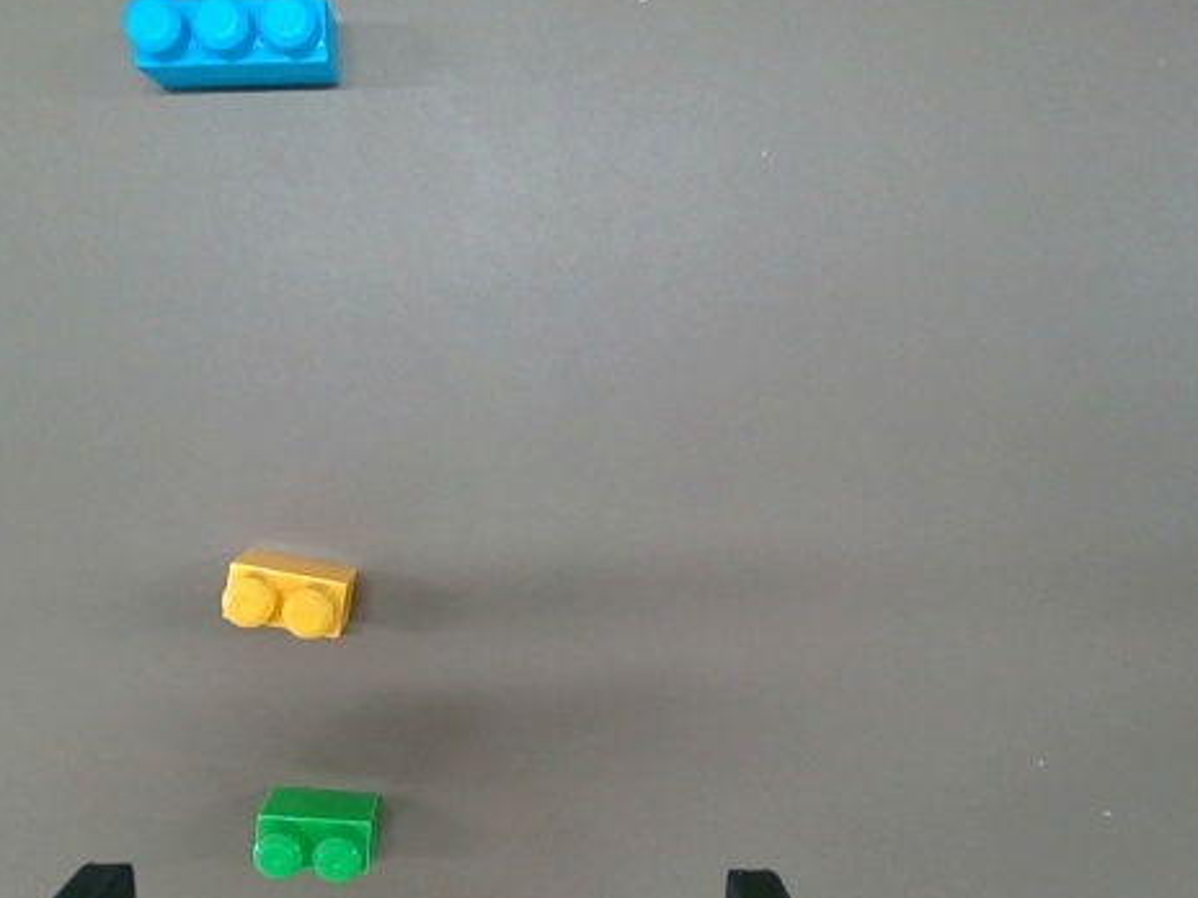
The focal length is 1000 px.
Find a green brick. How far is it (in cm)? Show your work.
Pixel: (316, 832)
Edges: (255, 830), (379, 839)
Size in the image = sqrt((379 - 255)^2 + (839 - 830)^2) = 124 px
Physical size ≈ 6.7 cm
Distance = focal length * physical size / size in the image = 1000 * 6.7 / 124 = 54.0 cm
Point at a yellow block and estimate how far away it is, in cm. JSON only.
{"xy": [293, 599], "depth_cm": 51.2}
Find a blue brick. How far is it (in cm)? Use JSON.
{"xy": [231, 34], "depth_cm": 47.2}
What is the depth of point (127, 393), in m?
0.548
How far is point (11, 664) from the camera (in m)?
0.573
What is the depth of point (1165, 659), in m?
0.574
